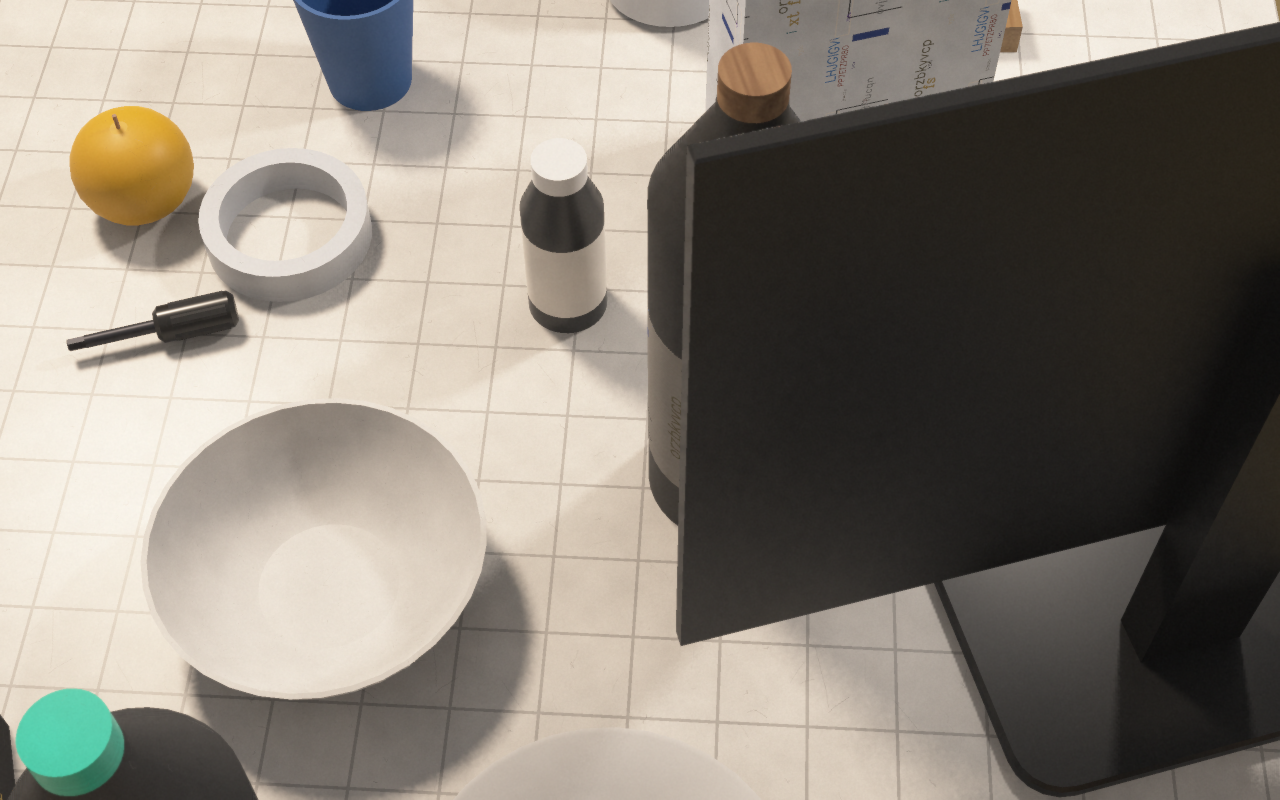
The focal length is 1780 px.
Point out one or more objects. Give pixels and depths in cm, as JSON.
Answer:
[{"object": "bottle", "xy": [563, 239], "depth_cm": 96.2}]

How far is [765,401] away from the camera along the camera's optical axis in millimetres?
655

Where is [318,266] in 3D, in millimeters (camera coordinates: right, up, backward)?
(-187, 77, -1031)

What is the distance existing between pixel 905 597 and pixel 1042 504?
164mm

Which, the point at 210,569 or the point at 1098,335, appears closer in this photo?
the point at 1098,335

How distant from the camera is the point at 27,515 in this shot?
0.966 m

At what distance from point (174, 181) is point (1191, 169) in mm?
641

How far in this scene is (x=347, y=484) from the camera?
0.961 metres

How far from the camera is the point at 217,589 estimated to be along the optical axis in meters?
0.926

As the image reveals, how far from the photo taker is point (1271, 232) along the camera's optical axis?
2.144 feet

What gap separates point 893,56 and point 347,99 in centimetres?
34.7

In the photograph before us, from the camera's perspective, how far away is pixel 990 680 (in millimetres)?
897

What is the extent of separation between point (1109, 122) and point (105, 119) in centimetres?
66.4

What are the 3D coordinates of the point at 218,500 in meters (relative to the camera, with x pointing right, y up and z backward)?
(-0.223, -0.053, -0.940)

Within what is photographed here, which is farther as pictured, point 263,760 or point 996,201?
point 263,760

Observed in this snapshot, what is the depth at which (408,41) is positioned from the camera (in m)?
1.104

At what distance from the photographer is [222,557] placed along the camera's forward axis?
936 mm

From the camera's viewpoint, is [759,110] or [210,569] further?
[210,569]
